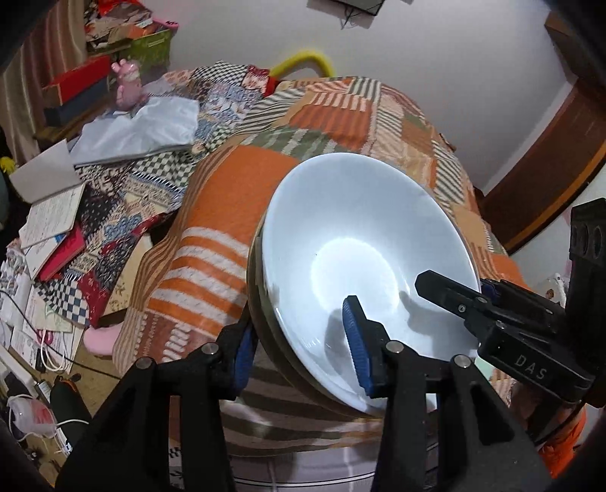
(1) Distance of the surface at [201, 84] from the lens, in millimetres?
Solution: 706 mm
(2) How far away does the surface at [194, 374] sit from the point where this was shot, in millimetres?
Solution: 61 mm
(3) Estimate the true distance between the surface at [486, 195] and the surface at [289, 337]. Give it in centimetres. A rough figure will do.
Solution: 277 cm
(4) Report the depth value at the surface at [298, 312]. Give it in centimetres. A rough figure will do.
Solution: 11 cm
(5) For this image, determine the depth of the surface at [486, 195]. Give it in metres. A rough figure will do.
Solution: 1.92 m
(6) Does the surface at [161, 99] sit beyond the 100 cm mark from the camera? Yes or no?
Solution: no
